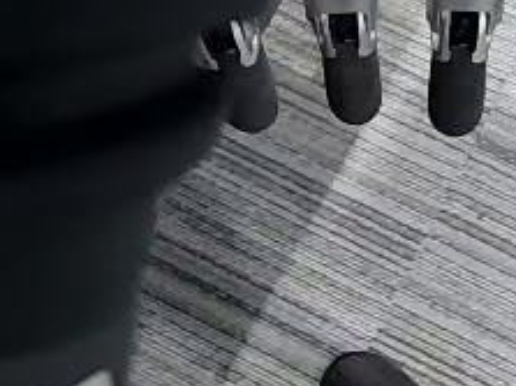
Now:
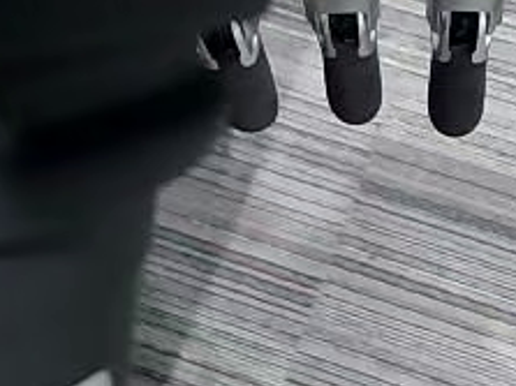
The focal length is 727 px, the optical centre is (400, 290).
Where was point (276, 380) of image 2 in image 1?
[368, 329]
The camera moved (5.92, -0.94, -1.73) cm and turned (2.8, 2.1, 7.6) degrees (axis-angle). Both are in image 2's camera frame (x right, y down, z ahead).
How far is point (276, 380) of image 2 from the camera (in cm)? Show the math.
Match in image 1: (368, 329)
Lens distortion: small
Corrected for the turn = (368, 329) rotated by (-2.8, -2.1, -7.6) degrees = (349, 370)
Parallax in x = 349 - 276 = 73 px
Pixels from centre = 349 - 400 = -51 px
Depth = (focal length × move right - pixels from centre × move ahead) / parallax = (727 × 5.92 - (-51) × (-1.73)) / 73 = (4303.84 - 88.23) / 73 = 4215.61 / 73 = 57.7 cm
